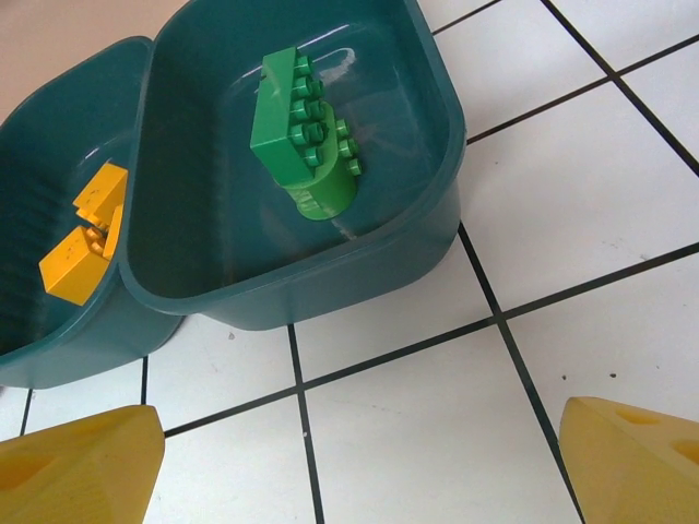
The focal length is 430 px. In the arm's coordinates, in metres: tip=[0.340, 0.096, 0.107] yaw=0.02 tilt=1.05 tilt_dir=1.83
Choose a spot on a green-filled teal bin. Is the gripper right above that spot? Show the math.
Green-filled teal bin: pixel (222, 246)
Where the gripper would land: (455, 468)
Offset right in the image ≈ -0.120 m
Offset up in the image ≈ 0.128 m
Image right, in the arm's axes = (cos(yaw), sin(yaw)) = (cos(0.02), sin(0.02)) = (1.000, 0.020)
Image up, in the arm's axes = (-sin(yaw), cos(yaw)) = (-0.020, 1.000)
Move = offset right × image right + offset up × image up = -0.120 × (1.000, 0.020) + 0.128 × (-0.020, 1.000) = (-0.123, 0.126) m
Target = tip + move = (0.340, 0.096) + (-0.123, 0.126) = (0.217, 0.222) m
Length of the move = √((-0.123)² + 0.126²) = 0.176 m
Lined up (within 0.02 m)? 0.176 ≥ 0.02, so no
